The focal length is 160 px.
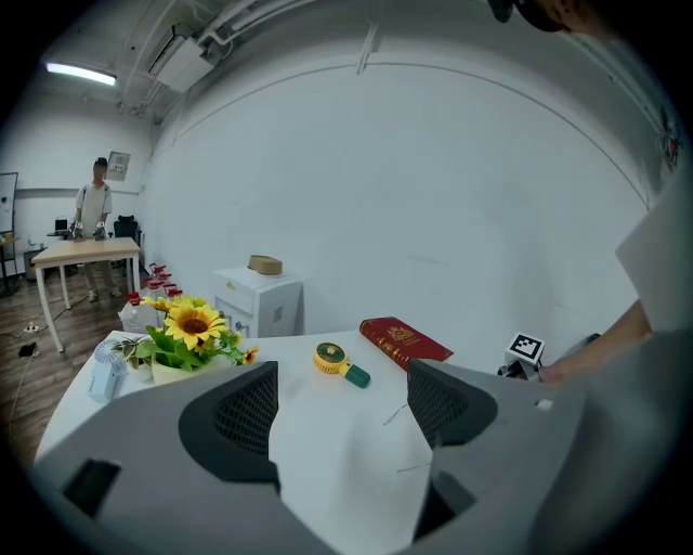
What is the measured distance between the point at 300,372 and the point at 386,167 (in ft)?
2.636

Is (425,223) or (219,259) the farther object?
(219,259)

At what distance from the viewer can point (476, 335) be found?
0.589 meters

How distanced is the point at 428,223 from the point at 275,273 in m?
0.697

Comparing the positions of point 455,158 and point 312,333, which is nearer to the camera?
point 455,158

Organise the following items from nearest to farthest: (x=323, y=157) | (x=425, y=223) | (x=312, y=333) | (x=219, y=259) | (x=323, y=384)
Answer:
(x=323, y=384)
(x=425, y=223)
(x=323, y=157)
(x=312, y=333)
(x=219, y=259)

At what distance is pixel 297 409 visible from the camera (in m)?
0.246

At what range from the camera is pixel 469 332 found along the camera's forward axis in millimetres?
598

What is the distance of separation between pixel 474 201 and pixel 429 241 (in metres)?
0.262

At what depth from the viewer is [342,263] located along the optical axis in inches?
29.27

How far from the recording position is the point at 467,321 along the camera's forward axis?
59.7 cm

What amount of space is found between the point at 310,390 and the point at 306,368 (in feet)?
0.226

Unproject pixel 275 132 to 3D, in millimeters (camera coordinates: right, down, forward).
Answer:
(-437, -892, 752)

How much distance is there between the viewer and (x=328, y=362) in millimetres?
348

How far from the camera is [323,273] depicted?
2.568 feet

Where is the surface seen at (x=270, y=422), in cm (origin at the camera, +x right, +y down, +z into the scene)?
(-4.0, 7.5, 6.4)

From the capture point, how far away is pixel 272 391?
0.234 feet
